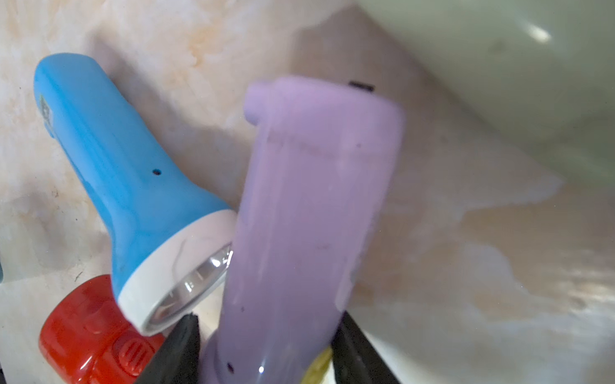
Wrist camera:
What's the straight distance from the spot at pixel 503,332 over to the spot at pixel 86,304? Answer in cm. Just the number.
16.9
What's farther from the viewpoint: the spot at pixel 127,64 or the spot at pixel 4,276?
spot at pixel 4,276
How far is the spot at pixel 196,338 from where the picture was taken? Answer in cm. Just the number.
8.7
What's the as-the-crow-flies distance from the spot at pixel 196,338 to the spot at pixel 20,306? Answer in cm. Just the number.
31.6
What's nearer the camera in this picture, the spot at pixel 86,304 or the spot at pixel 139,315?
spot at pixel 139,315
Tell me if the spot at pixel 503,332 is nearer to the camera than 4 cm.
no
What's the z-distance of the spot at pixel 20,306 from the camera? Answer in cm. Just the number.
25.4
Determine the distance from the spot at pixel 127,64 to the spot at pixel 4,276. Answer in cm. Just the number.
30.3
